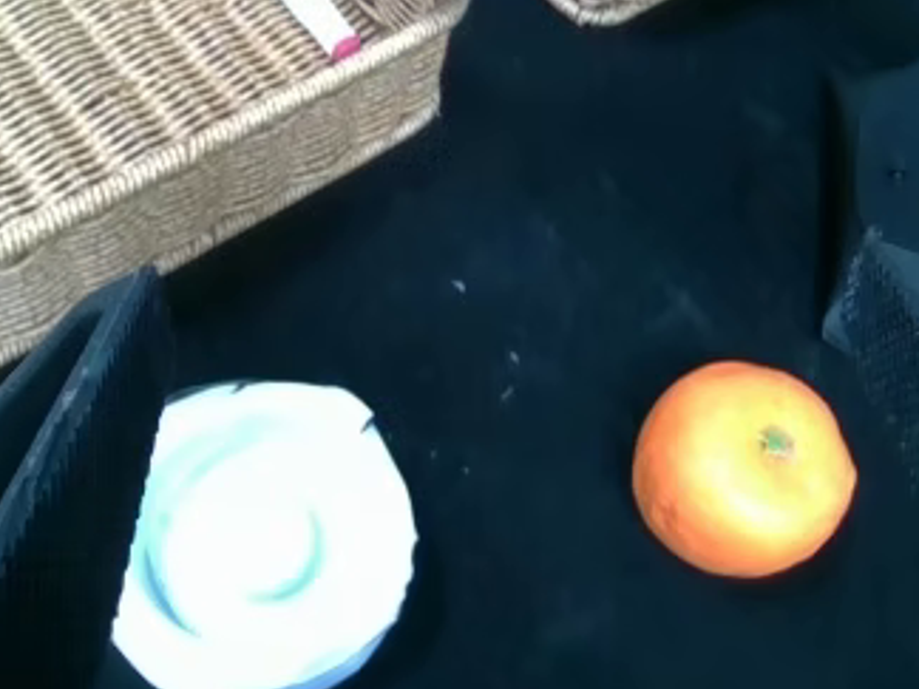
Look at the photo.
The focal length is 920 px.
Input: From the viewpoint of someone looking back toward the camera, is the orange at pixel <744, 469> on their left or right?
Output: Left
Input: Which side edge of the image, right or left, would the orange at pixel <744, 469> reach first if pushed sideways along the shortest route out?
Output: Right
